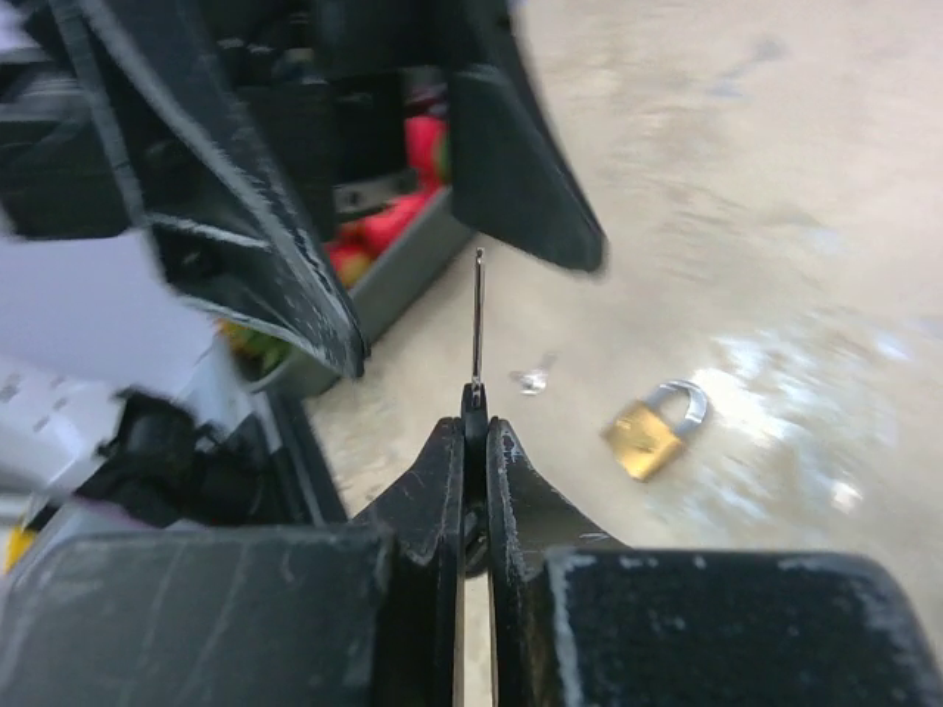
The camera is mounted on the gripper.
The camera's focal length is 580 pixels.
the brass padlock physical width ... 36 millimeters
the brass padlock measured length ... 60 millimeters
range to the brass padlock ... 316 millimeters
